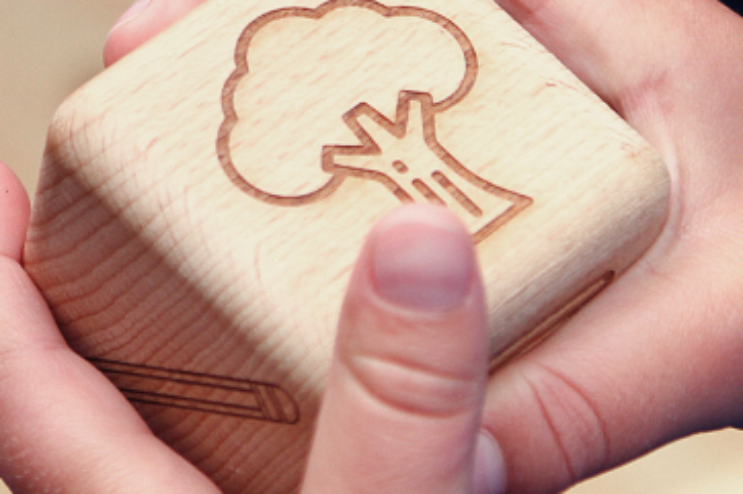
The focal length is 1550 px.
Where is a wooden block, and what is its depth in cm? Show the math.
Pixel: (298, 185)
Edge pixels: (58, 314), (569, 74)
Size in pixels = √((569 - 58)² + (314 - 74)²) = 565 px
True size ≈ 6.6 cm
Distance = focal length × true size / size in pixels = 1550 × 6.6 / 565 = 18.1 cm
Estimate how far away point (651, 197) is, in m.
0.18
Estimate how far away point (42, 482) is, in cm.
18.9
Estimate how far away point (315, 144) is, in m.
0.18
